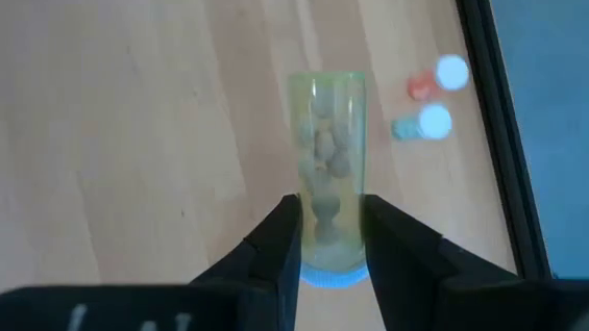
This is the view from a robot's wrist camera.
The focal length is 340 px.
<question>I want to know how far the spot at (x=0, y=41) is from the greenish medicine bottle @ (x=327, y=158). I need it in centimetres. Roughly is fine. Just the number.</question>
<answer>33</answer>
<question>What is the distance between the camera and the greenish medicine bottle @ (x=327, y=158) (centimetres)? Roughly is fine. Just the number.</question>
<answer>10</answer>
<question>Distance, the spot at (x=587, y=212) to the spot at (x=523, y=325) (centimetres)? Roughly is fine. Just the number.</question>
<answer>155</answer>
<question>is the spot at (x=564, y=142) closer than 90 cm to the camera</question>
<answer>no</answer>
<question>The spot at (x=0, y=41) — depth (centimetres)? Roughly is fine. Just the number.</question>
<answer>28</answer>
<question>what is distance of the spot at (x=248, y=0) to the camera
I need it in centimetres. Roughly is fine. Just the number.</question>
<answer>30</answer>
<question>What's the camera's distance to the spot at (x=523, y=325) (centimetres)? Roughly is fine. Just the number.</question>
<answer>4</answer>
